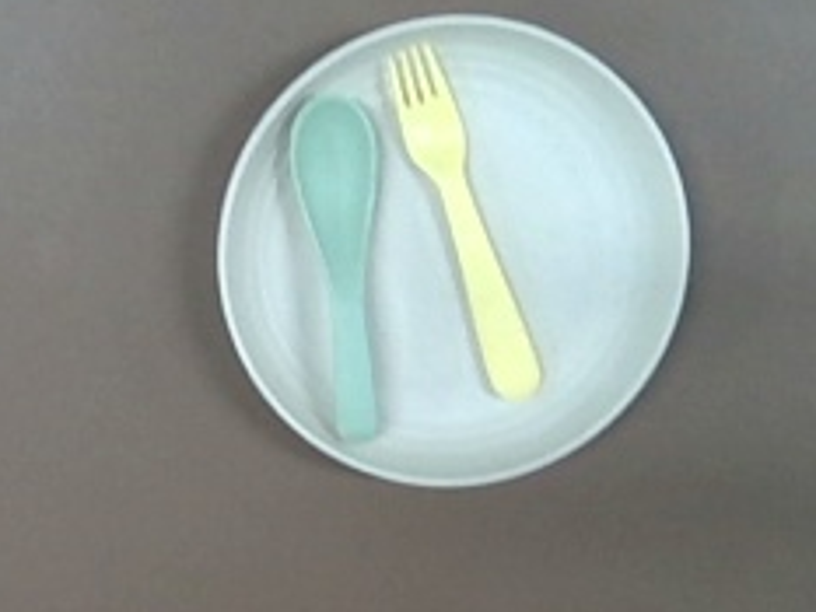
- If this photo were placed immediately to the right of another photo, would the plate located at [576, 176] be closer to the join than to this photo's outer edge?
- No.
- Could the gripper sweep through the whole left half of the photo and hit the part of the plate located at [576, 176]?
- No.
